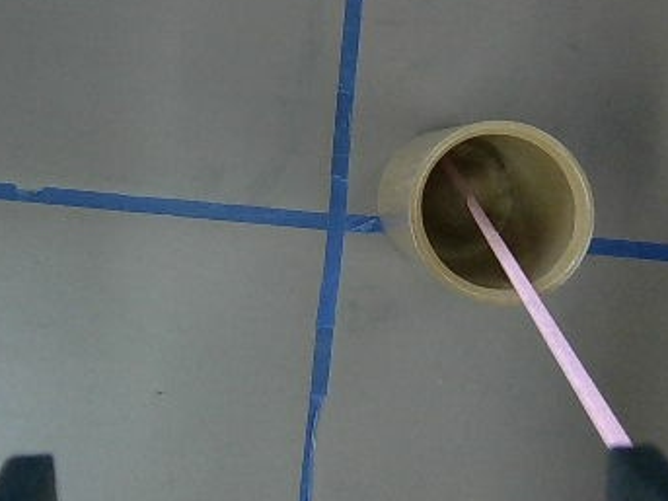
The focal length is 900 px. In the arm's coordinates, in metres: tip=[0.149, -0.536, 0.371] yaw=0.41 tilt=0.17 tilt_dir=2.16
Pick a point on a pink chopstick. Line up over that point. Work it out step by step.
Pink chopstick: at (548, 328)
Spot straight below the gripper: (303, 287)
Error right in the picture ≈ 0.100 m
Error up in the picture ≈ -0.005 m
Picture right, in the arm's axes = (cos(yaw), sin(yaw)) = (cos(0.41), sin(0.41)) = (0.917, 0.399)
Picture up, in the arm's axes = (-sin(yaw), cos(yaw)) = (-0.399, 0.917)
Move = error right × picture right + error up × picture up = 0.100 × (0.917, 0.399) + (-0.005) × (-0.399, 0.917) = (0.094, 0.035) m
New position = tip + move = (0.149, -0.536) + (0.094, 0.035) = (0.243, -0.501) m
Length of the move = √(0.094² + 0.035²) = 0.100 m
Lined up already (within 0.02 m)? 0.100 ≥ 0.02, so no
